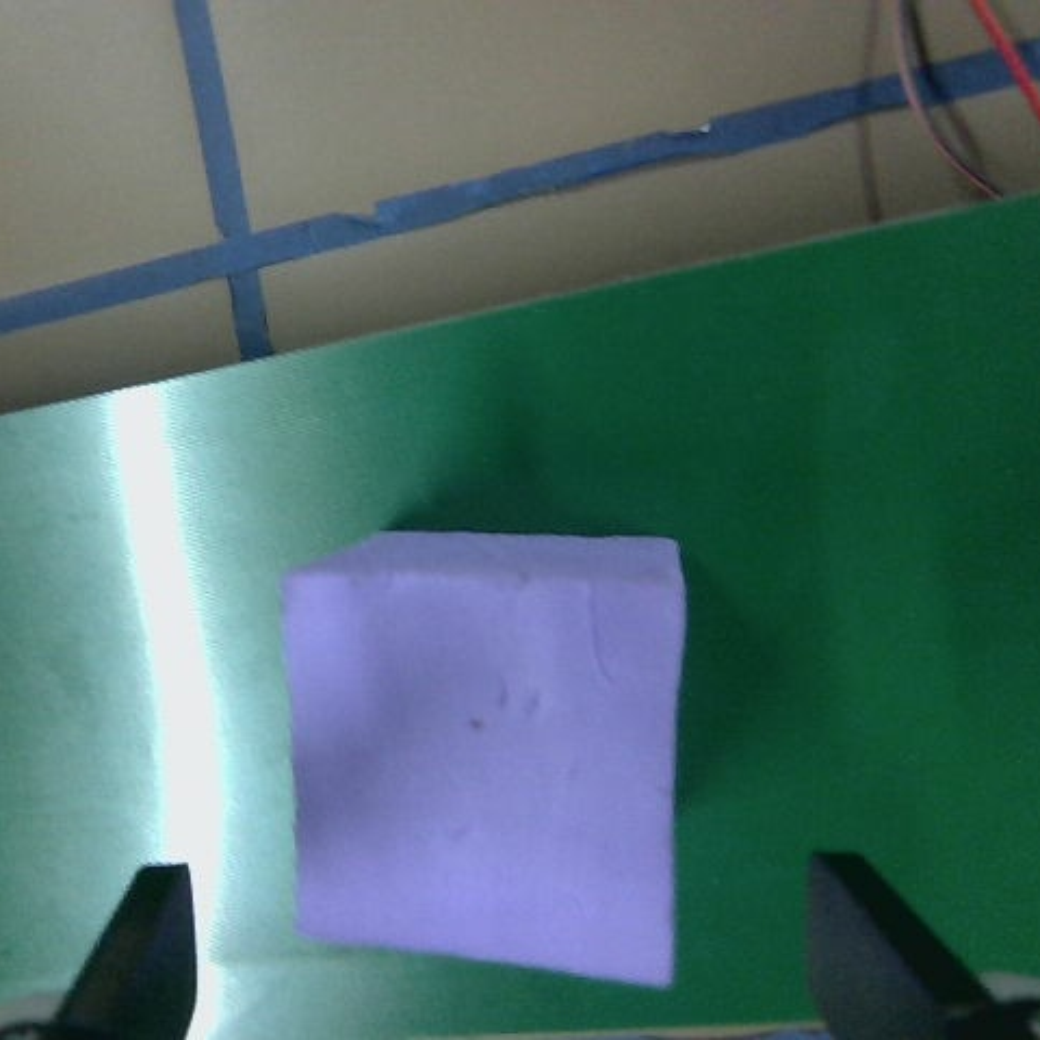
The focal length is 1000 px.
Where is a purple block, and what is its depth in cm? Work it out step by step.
Location: (484, 748)
Opposite edges: (294, 750), (675, 763)
Apparent size = √((675 - 294)² + (763 - 750)²) = 381 px
True size ≈ 6.1 cm
Distance = focal length · true size / apparent size = 1000 · 6.1 / 381 = 16.0 cm
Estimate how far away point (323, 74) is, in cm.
27.7
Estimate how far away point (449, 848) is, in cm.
15.9
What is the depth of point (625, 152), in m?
0.262
